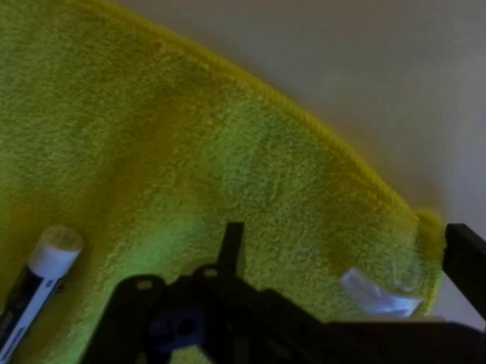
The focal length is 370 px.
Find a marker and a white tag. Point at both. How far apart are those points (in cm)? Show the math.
Marker: pixel (60, 244), depth ~ 17.1 cm
White tag: pixel (388, 305), depth ~ 16.6 cm
Difference across the image ~ 15.2 cm
Depth difference = 17.1 - 16.6 = 0.5 cm
Total distance = sqrt(difference across the image**2 + depth difference**2) = sqrt(15.2**2 + 0.5**2) = 15.2 cm
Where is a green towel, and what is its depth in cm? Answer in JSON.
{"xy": [123, 140], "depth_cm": 16.6}
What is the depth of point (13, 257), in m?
0.188
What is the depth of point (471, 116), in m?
0.151
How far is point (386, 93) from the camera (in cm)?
15.1
